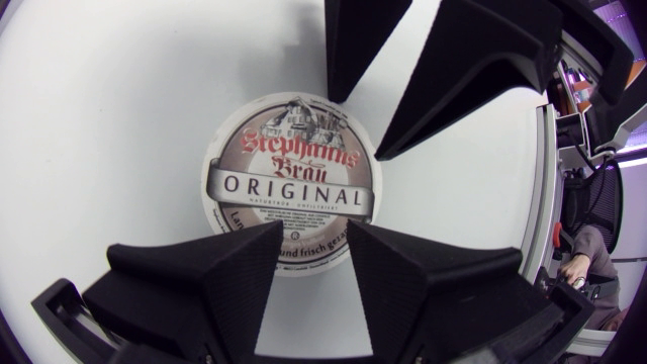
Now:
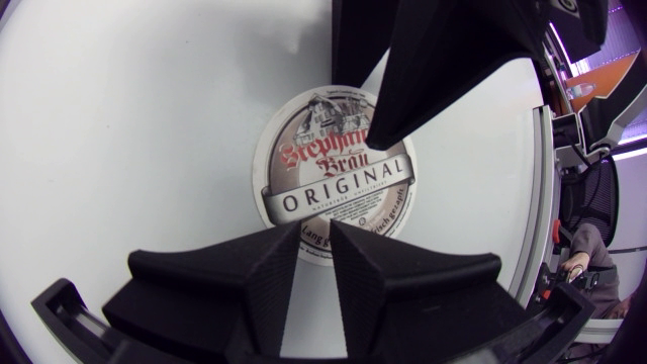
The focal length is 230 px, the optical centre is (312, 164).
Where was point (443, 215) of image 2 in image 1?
[431, 209]
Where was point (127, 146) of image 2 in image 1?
[118, 128]
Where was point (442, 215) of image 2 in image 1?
[430, 209]
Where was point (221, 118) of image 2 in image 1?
[204, 103]
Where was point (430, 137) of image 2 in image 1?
hidden
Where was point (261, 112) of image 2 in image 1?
[241, 97]
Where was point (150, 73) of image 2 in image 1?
[142, 61]
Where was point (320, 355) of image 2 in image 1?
[295, 345]
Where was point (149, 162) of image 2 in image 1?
[136, 143]
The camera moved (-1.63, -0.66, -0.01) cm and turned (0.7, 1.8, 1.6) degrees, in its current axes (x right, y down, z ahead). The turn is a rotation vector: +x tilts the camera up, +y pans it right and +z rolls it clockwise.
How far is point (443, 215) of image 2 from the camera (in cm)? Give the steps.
In image 1: (431, 209)
Lens distortion: too large to triangulate
Depth by eye ≈ 14.8 cm
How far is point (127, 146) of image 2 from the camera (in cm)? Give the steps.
In image 1: (118, 128)
Lens distortion: too large to triangulate
Depth by eye ≈ 9.2 cm
